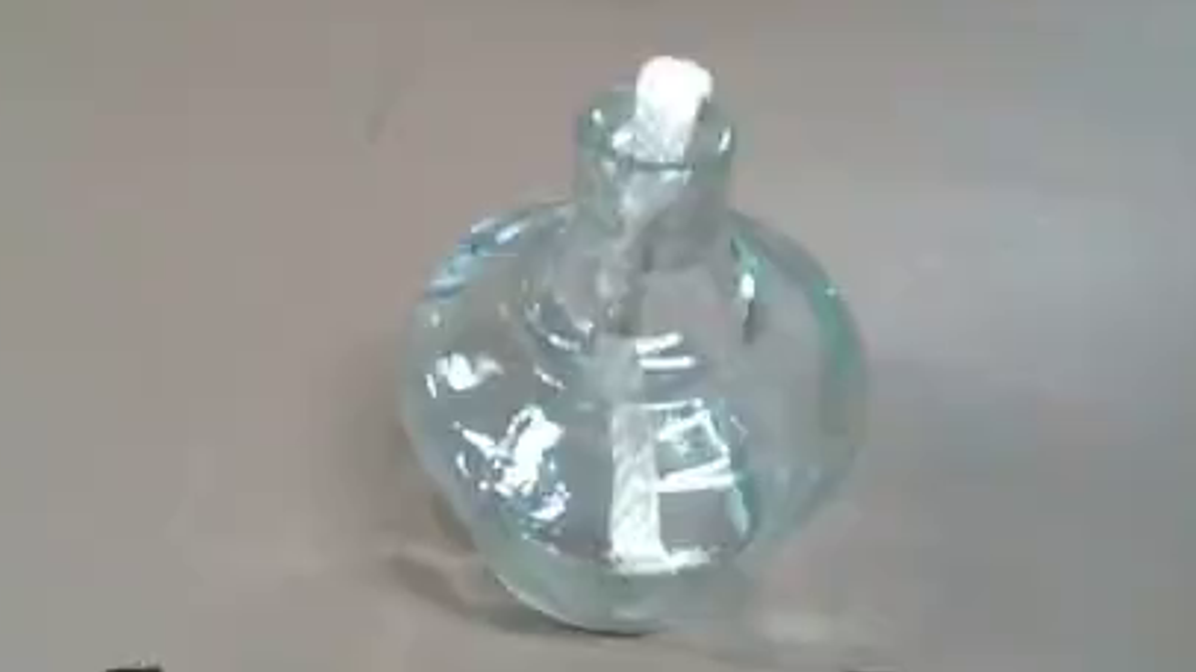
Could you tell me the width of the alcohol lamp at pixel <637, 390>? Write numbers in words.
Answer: Eight centimetres
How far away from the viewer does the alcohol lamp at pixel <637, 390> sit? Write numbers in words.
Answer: Nineteen centimetres
